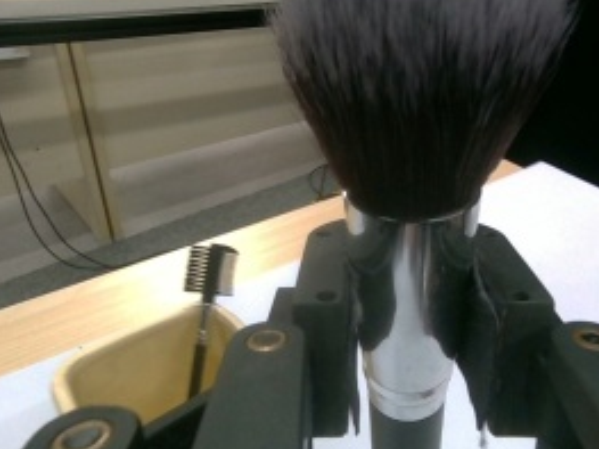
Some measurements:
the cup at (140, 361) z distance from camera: 10 inches.
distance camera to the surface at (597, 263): 18 inches.
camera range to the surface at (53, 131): 53 inches.
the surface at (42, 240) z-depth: 61 inches.
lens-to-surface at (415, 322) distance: 3 inches.
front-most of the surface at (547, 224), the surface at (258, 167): The surface at (547, 224).
